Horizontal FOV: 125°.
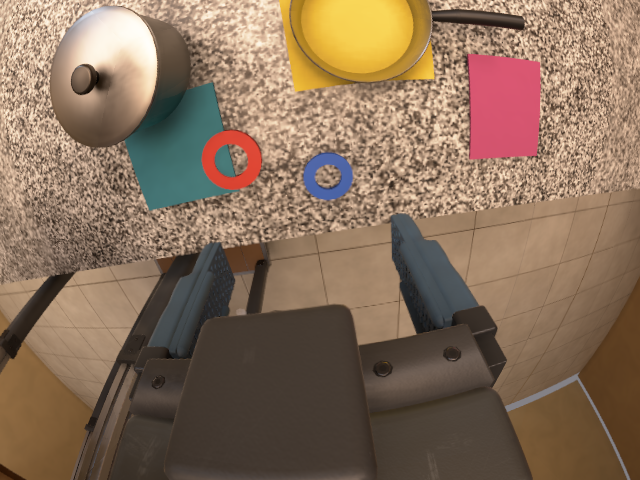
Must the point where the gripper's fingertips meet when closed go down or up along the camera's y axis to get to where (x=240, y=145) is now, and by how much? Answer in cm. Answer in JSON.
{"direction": "up", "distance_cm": 14.1}

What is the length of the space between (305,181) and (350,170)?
0.069 meters

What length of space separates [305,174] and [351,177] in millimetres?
69

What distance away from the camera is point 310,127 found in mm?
395

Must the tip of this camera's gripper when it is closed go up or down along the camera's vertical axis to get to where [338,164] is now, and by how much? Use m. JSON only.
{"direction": "up", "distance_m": 0.116}

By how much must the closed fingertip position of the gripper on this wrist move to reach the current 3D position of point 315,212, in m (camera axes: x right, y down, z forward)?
(-0.001, -0.049, 0.307)

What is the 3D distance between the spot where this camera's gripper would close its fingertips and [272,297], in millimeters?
1484

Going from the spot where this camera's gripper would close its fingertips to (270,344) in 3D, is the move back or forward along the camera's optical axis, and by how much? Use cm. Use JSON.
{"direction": "back", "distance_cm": 10.9}

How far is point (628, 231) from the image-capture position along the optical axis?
1.490 metres

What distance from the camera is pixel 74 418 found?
90.34 inches

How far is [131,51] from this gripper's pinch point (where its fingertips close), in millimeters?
292

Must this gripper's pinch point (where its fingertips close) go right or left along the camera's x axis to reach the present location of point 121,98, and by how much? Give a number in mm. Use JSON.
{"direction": "left", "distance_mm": 215}

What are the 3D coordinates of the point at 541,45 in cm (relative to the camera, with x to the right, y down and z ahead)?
(37.2, -32.7, 31.2)

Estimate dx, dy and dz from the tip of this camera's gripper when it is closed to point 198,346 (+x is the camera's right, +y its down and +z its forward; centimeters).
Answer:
(-1.7, 1.5, -10.8)

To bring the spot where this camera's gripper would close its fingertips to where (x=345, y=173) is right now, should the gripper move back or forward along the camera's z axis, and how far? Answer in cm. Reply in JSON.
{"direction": "forward", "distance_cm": 26.7}

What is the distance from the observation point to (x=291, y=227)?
47.8cm

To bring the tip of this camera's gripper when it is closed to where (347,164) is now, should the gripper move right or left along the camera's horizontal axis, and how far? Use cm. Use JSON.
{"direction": "right", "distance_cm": 4.7}

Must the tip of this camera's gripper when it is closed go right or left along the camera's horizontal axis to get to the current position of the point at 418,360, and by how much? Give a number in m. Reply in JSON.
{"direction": "right", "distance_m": 0.030}

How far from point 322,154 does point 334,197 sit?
0.071 m

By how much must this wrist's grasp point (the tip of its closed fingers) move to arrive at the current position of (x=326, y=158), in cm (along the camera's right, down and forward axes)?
(1.6, -12.3, 25.4)
